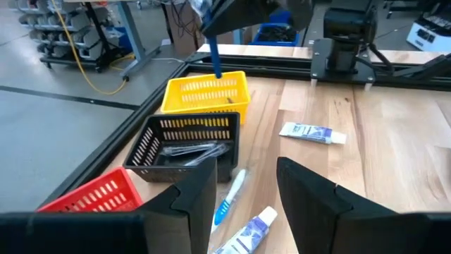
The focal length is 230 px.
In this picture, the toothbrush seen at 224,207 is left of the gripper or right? left
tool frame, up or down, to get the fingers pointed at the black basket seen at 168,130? down
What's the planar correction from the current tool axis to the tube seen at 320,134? right 5.4 inches, down 3.0 inches
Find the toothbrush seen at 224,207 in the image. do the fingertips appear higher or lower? higher
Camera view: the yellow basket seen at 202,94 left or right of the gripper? left
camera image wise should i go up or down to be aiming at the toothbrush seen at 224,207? down
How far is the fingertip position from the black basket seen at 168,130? 11.9 inches
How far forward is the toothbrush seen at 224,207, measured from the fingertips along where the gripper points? 5.6 inches
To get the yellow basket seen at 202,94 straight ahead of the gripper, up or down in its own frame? down
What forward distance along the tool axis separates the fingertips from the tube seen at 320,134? 9.5 inches
